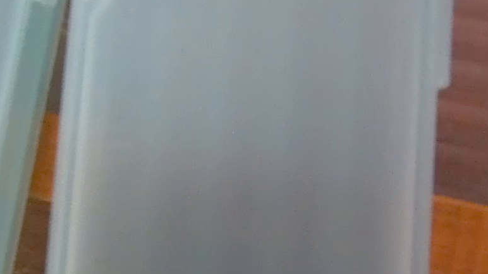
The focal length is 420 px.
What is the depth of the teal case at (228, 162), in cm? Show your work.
Real size ≈ 7.6 cm
Edge pixels: (59, 150), (433, 178)
Size in the image = √((433 − 59)² + (178 − 150)²) = 375 px
Distance from the camera = focal length × real size ÷ size in the image = 420 × 7.6 ÷ 375 = 8.5 cm
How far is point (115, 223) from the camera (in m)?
0.084
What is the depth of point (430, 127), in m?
0.087
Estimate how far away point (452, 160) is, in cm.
11.6
